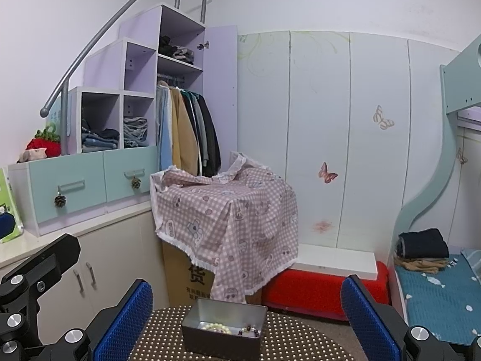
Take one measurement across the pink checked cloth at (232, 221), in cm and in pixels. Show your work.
True span ≈ 72.0 cm
Edges: (194, 176), (277, 273)
Span in pixels = √((277 - 194)² + (273 - 176)²) = 128 px
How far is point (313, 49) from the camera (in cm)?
141.1
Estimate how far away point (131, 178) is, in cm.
119.8
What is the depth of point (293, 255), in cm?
153.1
